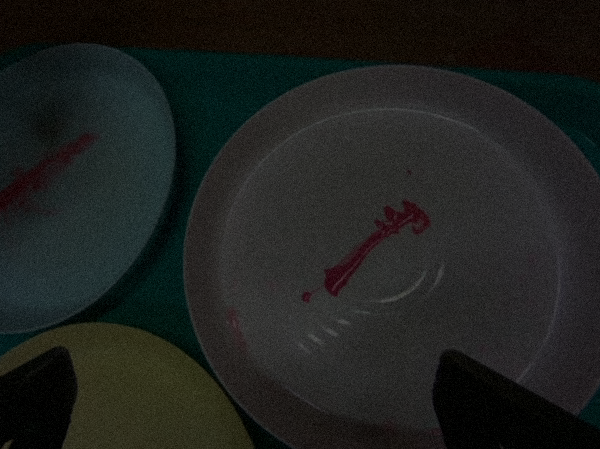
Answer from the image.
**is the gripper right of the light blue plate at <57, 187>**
yes

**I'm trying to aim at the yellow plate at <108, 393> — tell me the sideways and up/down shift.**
7.6 cm left, 9.8 cm down

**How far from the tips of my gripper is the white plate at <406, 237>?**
approx. 12.8 cm

